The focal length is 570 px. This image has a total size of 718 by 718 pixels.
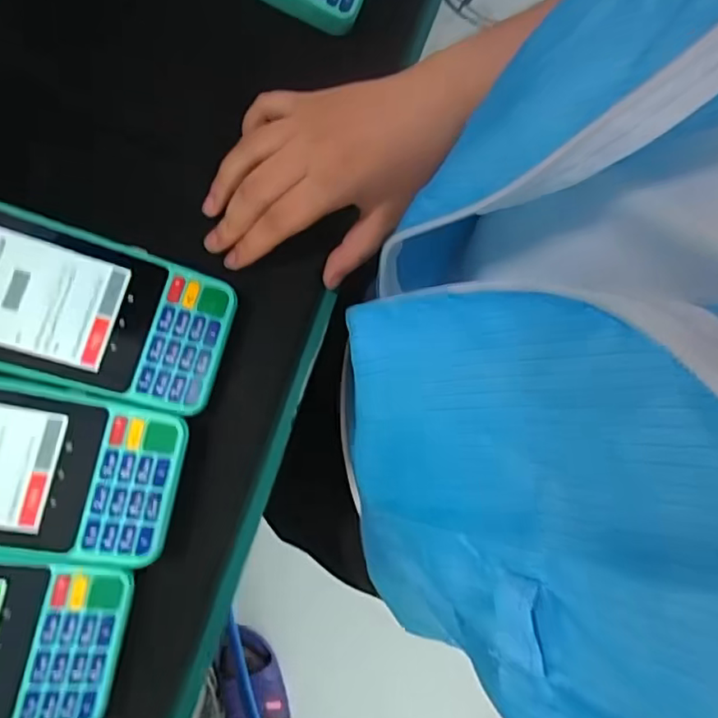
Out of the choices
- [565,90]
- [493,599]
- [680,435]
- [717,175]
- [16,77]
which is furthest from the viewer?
[16,77]

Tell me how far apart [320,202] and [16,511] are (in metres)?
0.205

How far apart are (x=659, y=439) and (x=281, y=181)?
0.195 metres

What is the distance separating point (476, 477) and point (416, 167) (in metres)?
0.156

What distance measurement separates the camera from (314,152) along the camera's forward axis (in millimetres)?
279

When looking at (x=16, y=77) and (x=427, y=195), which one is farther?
(x=16, y=77)

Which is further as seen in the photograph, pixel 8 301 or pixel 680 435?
pixel 8 301

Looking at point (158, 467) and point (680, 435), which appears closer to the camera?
point (680, 435)

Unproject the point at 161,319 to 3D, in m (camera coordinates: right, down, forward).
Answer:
(-0.103, -0.022, 0.285)

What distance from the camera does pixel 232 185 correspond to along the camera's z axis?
0.297 meters

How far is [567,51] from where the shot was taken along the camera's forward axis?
246 millimetres

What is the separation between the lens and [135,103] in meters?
0.462

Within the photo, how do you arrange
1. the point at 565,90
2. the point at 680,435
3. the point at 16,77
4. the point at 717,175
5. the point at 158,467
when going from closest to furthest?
the point at 680,435, the point at 717,175, the point at 565,90, the point at 158,467, the point at 16,77

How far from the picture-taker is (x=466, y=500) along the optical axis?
0.748 feet

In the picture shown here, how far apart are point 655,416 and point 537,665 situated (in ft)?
0.288

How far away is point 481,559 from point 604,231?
0.423ft

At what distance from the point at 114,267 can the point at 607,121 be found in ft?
0.733

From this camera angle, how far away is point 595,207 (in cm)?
22.9

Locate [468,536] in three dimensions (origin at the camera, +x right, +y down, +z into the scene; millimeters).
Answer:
(38, 61, 228)

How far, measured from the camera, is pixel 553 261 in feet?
0.824

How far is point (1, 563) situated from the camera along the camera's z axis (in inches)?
10.27

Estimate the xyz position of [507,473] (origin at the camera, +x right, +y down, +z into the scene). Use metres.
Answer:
(0.049, 0.036, 0.213)

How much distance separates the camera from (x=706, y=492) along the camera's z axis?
167 millimetres
